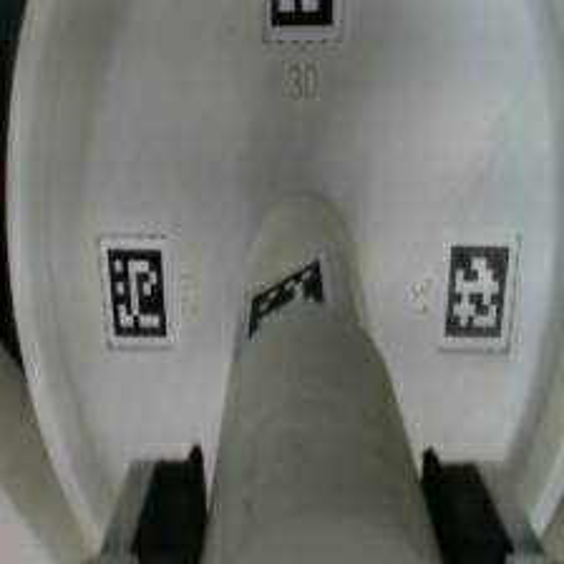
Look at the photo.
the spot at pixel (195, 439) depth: 15.4 cm
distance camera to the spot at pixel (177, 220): 13.8 cm
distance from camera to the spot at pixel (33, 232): 13.2 cm
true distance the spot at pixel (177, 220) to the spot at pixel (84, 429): 6.0 cm
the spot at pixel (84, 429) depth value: 15.2 cm
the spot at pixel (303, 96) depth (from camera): 12.8 cm
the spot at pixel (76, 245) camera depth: 14.0 cm
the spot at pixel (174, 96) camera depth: 13.0 cm
